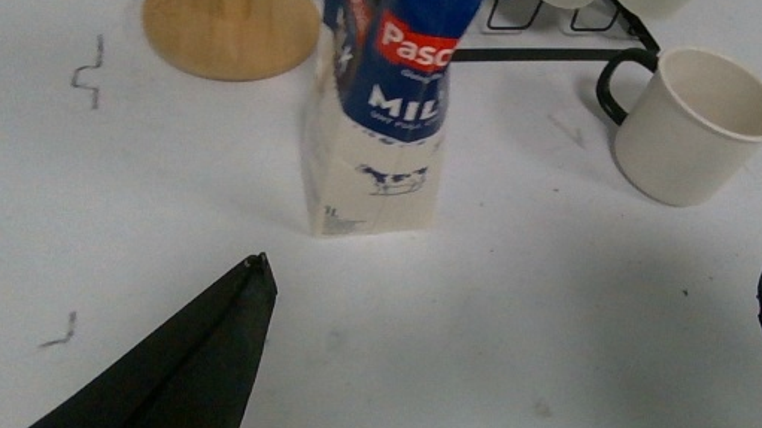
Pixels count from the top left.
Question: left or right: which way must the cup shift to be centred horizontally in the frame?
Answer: left

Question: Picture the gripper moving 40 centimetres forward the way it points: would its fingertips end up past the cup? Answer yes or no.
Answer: Yes

